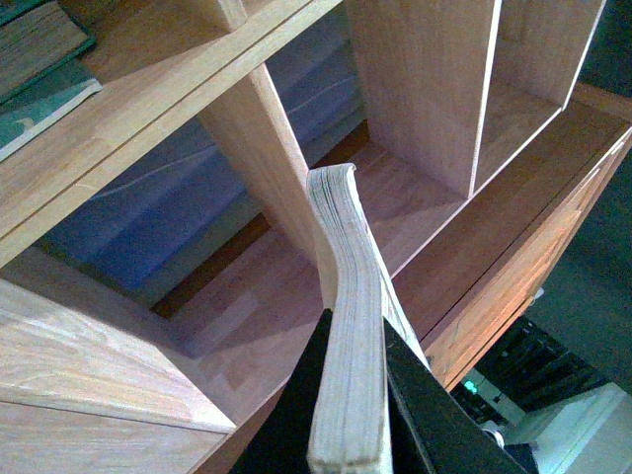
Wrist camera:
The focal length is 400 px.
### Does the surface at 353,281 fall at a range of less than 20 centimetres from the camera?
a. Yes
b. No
a

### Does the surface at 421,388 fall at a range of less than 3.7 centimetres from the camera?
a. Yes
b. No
b

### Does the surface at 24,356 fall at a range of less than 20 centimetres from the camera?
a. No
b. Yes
a

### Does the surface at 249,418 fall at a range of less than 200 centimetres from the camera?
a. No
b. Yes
b

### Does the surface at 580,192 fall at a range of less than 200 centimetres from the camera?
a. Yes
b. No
a

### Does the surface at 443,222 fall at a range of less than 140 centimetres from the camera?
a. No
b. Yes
b

